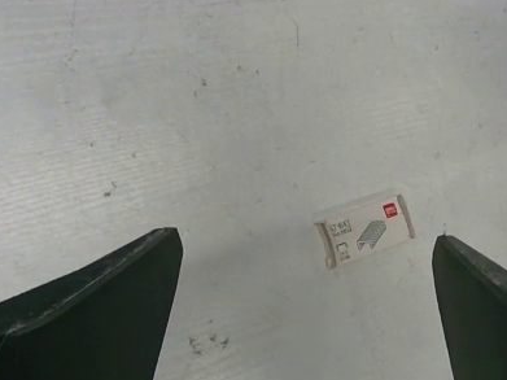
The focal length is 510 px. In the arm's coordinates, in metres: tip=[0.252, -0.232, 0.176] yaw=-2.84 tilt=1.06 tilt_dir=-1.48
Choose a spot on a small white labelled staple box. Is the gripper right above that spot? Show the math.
Small white labelled staple box: at (371, 226)
Going straight down, the gripper lands at: (218, 251)
Gap right in the picture ≈ 0.098 m
Gap up in the picture ≈ 0.019 m
Picture right, in the arm's axes = (cos(yaw), sin(yaw)) = (cos(-2.84), sin(-2.84)) = (-0.955, -0.297)
Picture up, in the arm's axes = (-sin(yaw), cos(yaw)) = (0.297, -0.955)
Move = gap right · picture right + gap up · picture up = 0.098 · (-0.955, -0.297) + 0.019 · (0.297, -0.955) = (-0.088, -0.047) m
Goal = tip + move = (0.252, -0.232) + (-0.088, -0.047) = (0.164, -0.279) m
Distance to move = √((-0.088)² + (-0.047)²) = 0.100 m
Lined up (within 0.02 m)? 0.100 ≥ 0.02, so no
